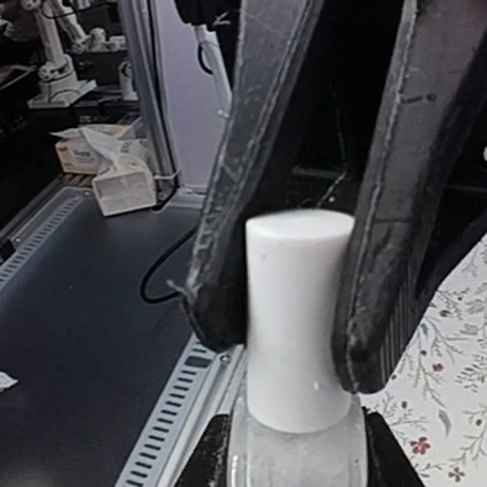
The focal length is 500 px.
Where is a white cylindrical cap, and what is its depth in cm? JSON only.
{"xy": [296, 248], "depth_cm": 6.3}
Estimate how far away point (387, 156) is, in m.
0.068
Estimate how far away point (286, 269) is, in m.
0.063
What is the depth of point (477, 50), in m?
0.074
